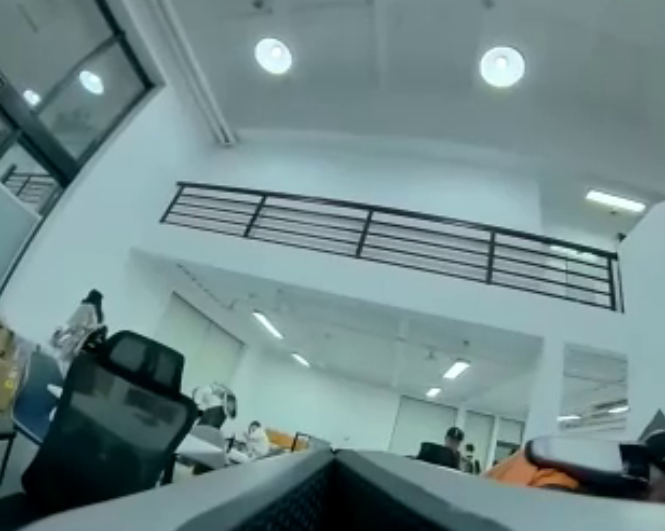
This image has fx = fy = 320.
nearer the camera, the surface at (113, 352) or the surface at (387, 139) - The surface at (113, 352)
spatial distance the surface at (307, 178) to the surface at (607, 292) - 4.3 m
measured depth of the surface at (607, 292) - 3.2 m
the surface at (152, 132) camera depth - 4.3 m
